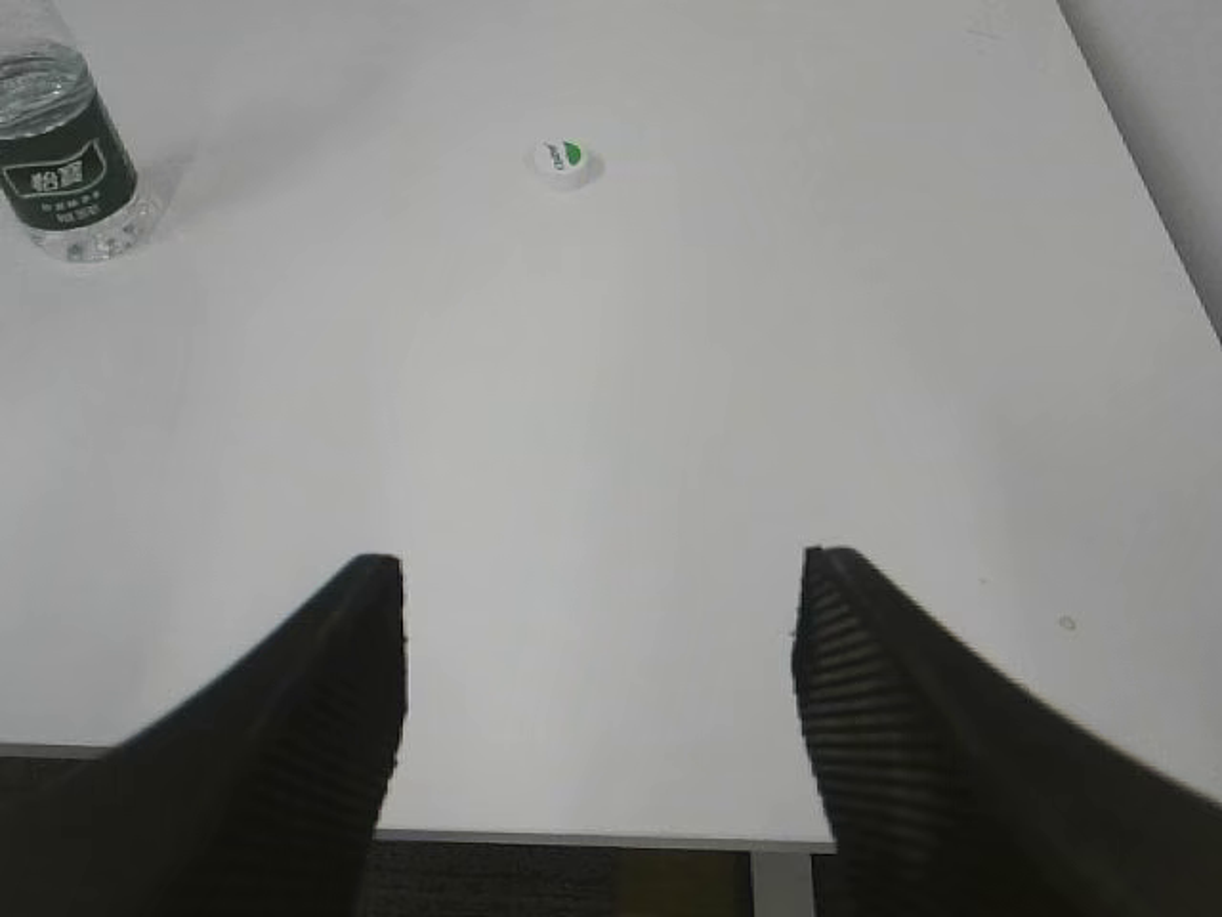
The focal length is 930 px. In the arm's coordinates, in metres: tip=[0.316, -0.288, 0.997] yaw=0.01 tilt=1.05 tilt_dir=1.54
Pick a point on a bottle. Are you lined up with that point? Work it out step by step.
Bottle: pixel (79, 199)
Spot straight below the gripper: (542, 914)
Gap right in the picture ≈ -0.216 m
Gap up in the picture ≈ 0.280 m
Picture right, in the arm's axes = (cos(yaw), sin(yaw)) = (cos(0.01), sin(0.01)) = (1.000, 0.010)
Picture up, in the arm's axes = (-sin(yaw), cos(yaw)) = (-0.010, 1.000)
Move = gap right · picture right + gap up · picture up = -0.216 · (1.000, 0.010) + 0.280 · (-0.010, 1.000) = (-0.219, 0.278) m
New position = tip + move = (0.316, -0.288) + (-0.219, 0.278) = (0.097, -0.010) m
Length of the move = √((-0.219)² + 0.278²) = 0.354 m
Lined up (within 0.02 m)? 0.354 ≥ 0.02, so no
